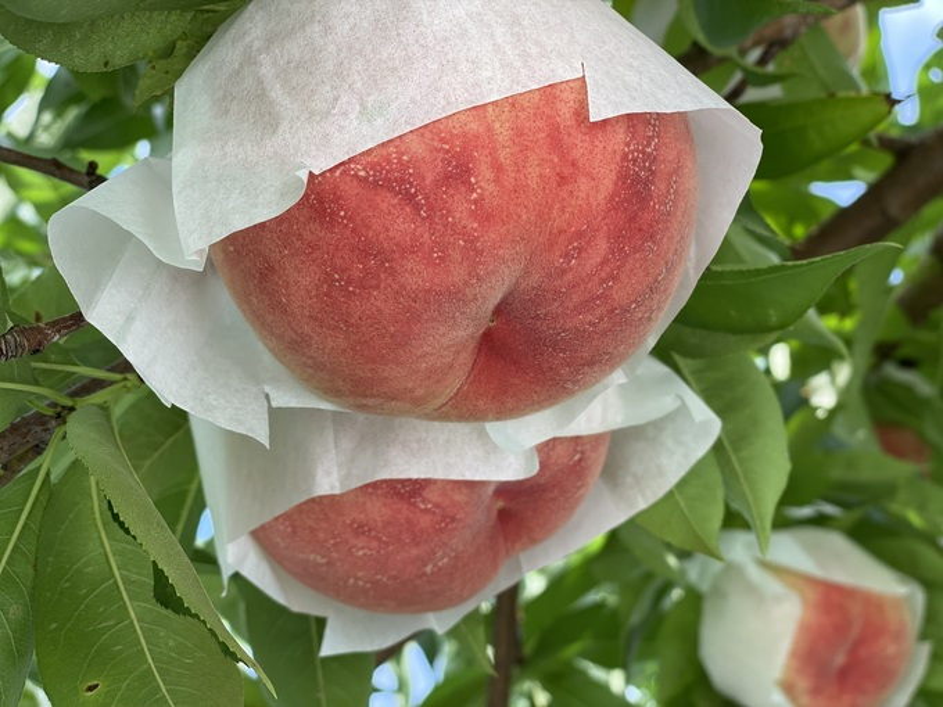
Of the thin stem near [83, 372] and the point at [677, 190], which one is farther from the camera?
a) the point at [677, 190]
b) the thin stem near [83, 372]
b) the thin stem near [83, 372]
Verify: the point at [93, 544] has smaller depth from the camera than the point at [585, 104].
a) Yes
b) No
b) No
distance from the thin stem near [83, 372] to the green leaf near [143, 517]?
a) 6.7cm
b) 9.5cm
a) 6.7cm
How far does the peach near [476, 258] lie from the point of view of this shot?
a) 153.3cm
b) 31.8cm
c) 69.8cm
b) 31.8cm
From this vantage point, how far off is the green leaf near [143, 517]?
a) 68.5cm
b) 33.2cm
b) 33.2cm
